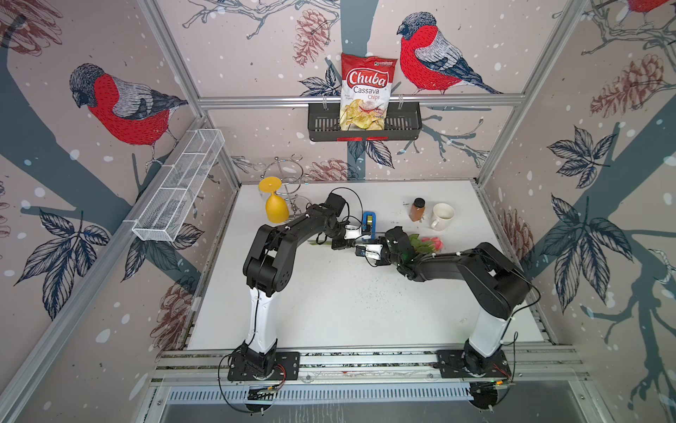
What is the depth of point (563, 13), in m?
0.756
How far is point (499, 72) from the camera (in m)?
0.893
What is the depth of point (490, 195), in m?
1.222
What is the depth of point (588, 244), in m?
0.711
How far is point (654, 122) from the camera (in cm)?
54.5
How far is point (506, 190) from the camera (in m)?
1.100
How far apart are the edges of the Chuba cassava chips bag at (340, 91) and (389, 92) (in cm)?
16.8
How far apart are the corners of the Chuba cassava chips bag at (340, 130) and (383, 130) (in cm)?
15.4
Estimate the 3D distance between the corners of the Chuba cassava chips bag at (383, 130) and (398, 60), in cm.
22.8
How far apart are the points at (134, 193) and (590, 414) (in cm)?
136.4
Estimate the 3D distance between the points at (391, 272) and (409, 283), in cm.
7.3
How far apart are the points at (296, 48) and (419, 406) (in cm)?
113.0
